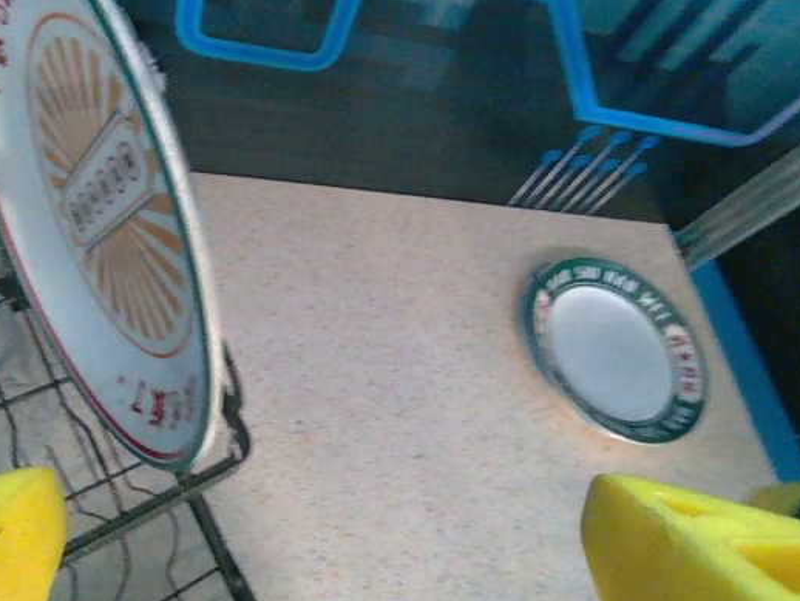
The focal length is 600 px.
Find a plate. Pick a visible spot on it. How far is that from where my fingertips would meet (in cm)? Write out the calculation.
Where the fingertips would meet: at (321, 504), depth ≈ 9.3 cm
Plate: at (610, 342), depth ≈ 62.8 cm
Forward = object depth - fingertip depth = 62.8 - 9.3 = 53.5 cm
Right of the fingertips ≈ 31.1 cm
Down from the fingertips ≈ 2.7 cm
Total distance = √(forward² + right² + down²) = √(53.5² + 31.1² + 2.7²) = 61.9 cm
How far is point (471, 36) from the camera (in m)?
0.487
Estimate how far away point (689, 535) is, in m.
0.069
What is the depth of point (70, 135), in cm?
22.1
